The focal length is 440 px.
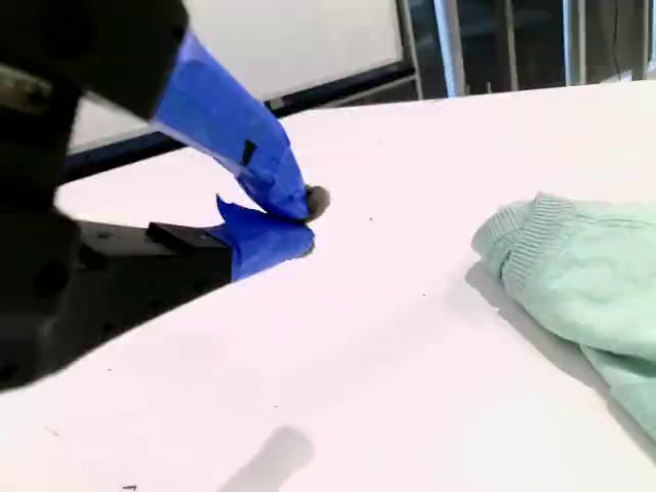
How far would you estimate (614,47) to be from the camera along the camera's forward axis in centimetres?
181.2

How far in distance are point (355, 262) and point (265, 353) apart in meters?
0.074

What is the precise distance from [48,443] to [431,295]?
0.149 m

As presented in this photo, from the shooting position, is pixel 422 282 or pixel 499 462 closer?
pixel 499 462

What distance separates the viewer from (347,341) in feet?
0.550

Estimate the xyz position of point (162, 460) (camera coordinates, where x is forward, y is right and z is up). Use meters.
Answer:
(0.135, -0.056, -0.074)

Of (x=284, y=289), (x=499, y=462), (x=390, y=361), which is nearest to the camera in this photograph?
(x=499, y=462)

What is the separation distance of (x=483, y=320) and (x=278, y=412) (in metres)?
0.079

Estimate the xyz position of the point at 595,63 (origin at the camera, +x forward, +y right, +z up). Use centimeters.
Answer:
(183.6, 99.0, 77.9)

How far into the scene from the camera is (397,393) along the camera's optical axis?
0.454ft

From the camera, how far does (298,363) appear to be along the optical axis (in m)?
0.163

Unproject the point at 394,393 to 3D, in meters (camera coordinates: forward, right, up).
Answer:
(0.139, 0.013, -0.054)

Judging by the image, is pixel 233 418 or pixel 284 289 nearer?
pixel 233 418

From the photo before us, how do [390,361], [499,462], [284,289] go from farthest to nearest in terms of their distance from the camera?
[284,289] → [390,361] → [499,462]

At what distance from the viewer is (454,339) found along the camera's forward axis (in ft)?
0.510

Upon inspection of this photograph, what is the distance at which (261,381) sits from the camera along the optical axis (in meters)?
0.158

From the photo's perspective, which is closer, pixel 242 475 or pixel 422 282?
pixel 242 475

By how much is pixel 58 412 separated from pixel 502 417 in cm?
16.0

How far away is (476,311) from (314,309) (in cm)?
7.0

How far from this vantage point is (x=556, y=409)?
0.395 feet

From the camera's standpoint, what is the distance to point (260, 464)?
12.5 centimetres

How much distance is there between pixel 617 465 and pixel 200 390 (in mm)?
130

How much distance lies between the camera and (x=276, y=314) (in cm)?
20.0
